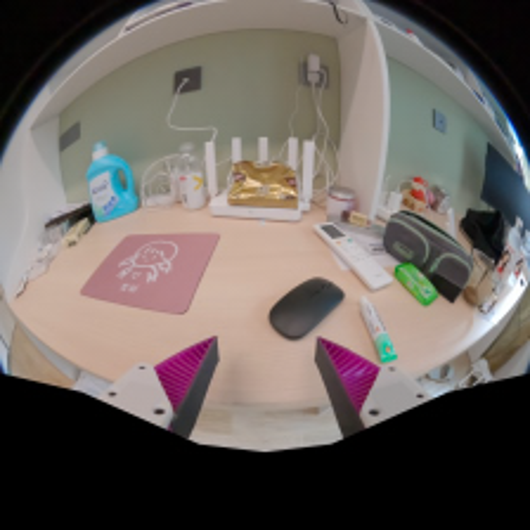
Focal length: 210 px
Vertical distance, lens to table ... 0.21 m
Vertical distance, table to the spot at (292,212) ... 0.03 m
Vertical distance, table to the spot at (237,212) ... 0.02 m
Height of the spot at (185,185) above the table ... 0.08 m
